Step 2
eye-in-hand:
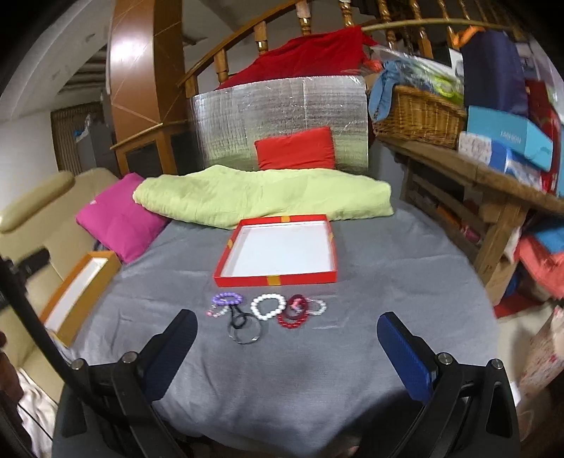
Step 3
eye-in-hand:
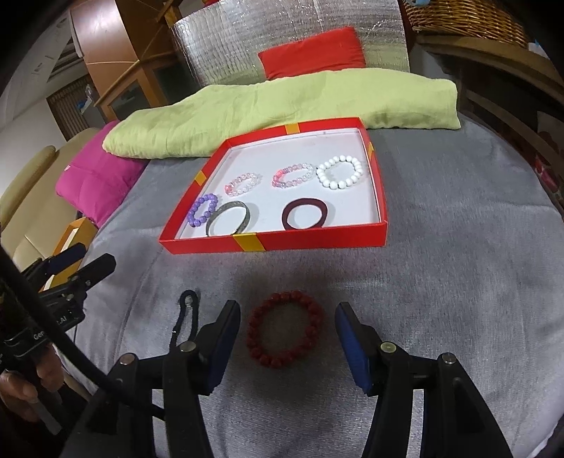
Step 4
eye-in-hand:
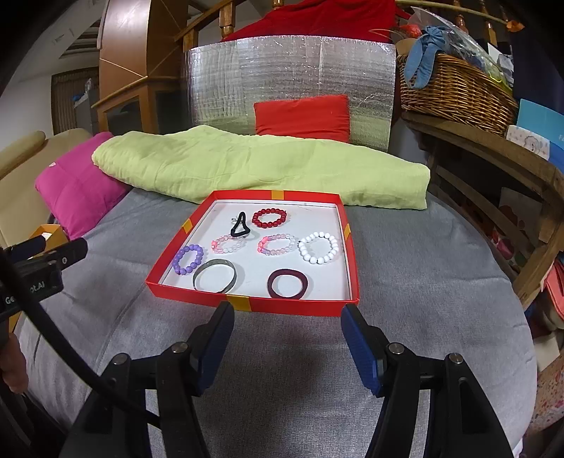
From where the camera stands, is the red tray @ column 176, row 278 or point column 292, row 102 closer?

The red tray @ column 176, row 278.

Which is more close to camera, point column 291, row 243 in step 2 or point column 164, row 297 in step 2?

Point column 164, row 297 in step 2.

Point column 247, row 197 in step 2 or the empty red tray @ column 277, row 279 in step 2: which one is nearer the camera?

The empty red tray @ column 277, row 279 in step 2.

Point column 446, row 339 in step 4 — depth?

19.3 cm.

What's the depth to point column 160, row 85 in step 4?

67.0 cm.

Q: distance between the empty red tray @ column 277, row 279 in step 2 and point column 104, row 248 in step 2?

72.5 cm.

